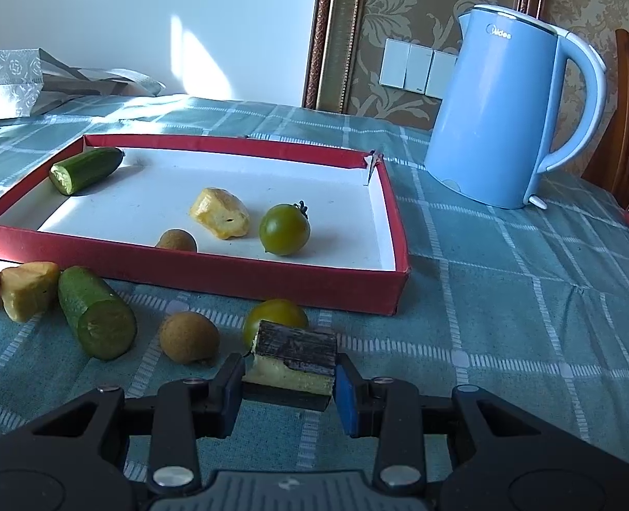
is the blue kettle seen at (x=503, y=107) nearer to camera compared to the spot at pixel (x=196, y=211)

No

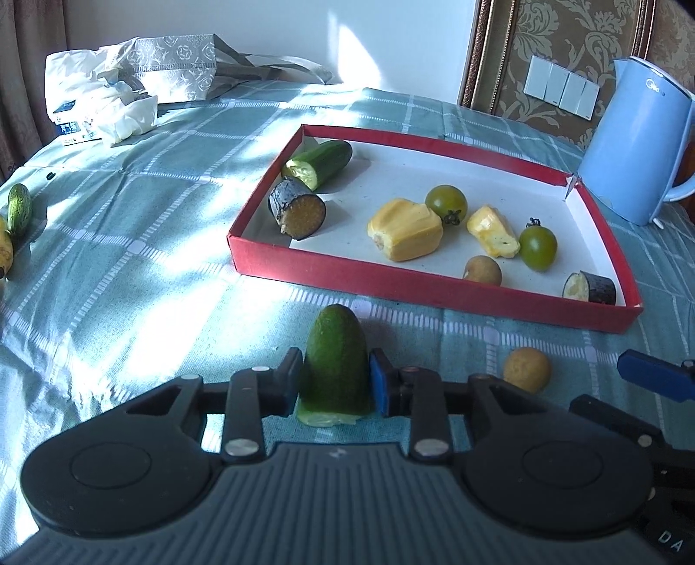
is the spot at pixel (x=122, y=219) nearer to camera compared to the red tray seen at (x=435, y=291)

No

